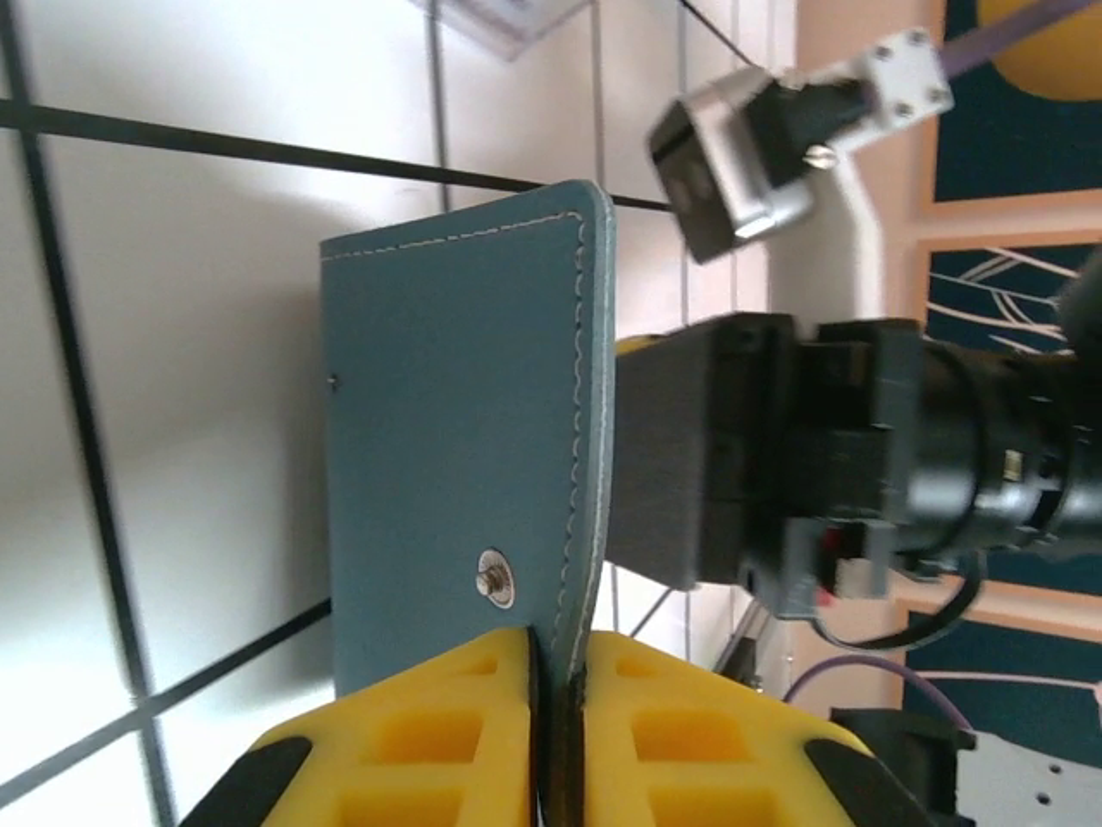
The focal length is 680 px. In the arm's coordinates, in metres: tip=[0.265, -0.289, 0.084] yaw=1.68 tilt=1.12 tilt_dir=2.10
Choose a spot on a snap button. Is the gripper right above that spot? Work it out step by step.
Snap button: at (496, 581)
Spot straight below the gripper: (206, 579)
Error right in the image ≈ 0.000 m
Error up in the image ≈ 0.010 m
Image right, in the arm's axes = (cos(yaw), sin(yaw)) = (cos(1.68), sin(1.68)) = (-0.109, 0.994)
Image up, in the arm's axes = (-sin(yaw), cos(yaw)) = (-0.994, -0.109)
Move = error right × image right + error up × image up = 0.000 × (-0.109, 0.994) + 0.010 × (-0.994, -0.109) = (-0.010, -0.001) m
New position = tip + move = (0.265, -0.289) + (-0.010, -0.001) = (0.255, -0.290) m
Length of the move = √((-0.010)² + (-0.001)²) = 0.010 m
Lined up (within 0.02 m)? 0.010 < 0.02, so yes
